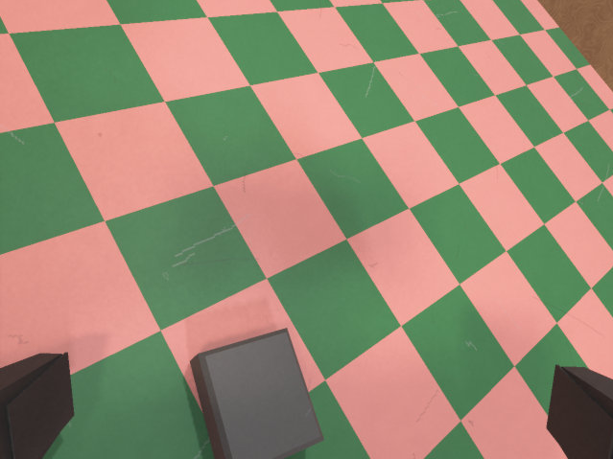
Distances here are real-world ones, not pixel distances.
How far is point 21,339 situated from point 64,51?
10.3 centimetres

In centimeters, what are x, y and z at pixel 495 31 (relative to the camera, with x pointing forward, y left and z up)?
(30.6, -12.9, 13.6)

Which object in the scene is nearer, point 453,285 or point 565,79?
point 453,285

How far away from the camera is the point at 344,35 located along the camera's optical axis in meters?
0.233

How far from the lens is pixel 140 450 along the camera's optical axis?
0.117m

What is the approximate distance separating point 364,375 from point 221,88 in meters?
0.124

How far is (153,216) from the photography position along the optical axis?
0.482ft

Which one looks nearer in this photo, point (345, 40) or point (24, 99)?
point (24, 99)

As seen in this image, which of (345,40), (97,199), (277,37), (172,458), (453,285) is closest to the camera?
(172,458)

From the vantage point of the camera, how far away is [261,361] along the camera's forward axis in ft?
0.414

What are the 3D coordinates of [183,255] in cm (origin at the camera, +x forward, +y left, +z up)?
(14.5, 4.0, -0.8)

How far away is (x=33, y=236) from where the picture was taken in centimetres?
12.9

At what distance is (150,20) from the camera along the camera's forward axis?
7.20 inches

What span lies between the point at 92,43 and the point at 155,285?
3.81 inches

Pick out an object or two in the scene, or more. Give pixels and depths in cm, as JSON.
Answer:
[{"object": "block", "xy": [255, 399], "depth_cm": 12.1}]

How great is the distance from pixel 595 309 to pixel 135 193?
0.710ft

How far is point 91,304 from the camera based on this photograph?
12.8cm

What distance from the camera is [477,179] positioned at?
226mm
